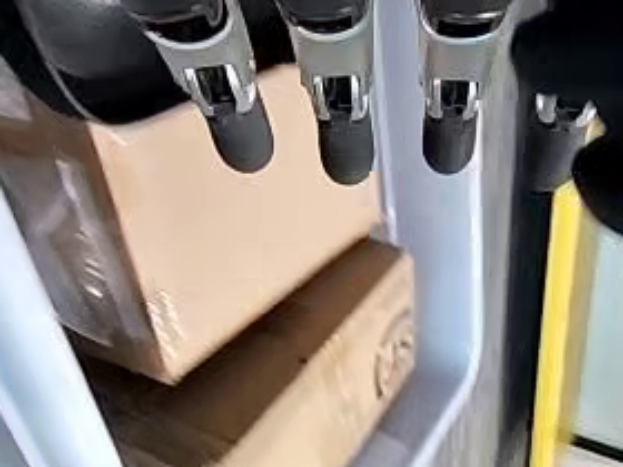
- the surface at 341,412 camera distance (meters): 0.50
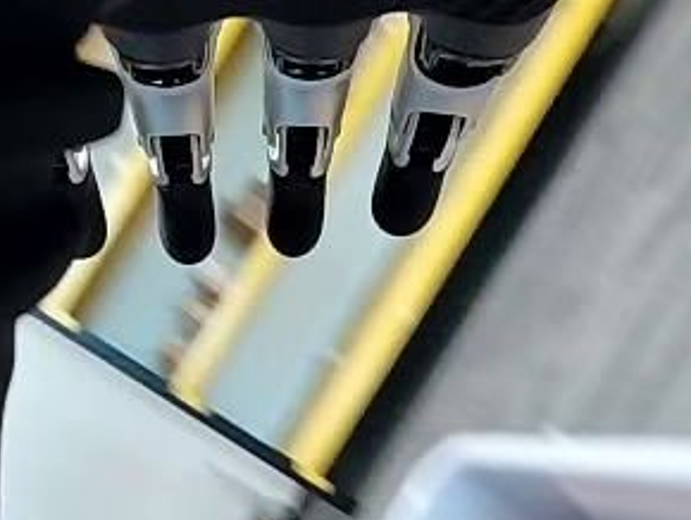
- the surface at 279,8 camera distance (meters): 0.09
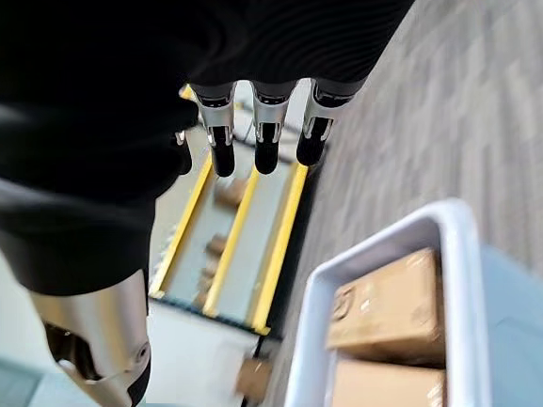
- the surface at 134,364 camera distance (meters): 0.08
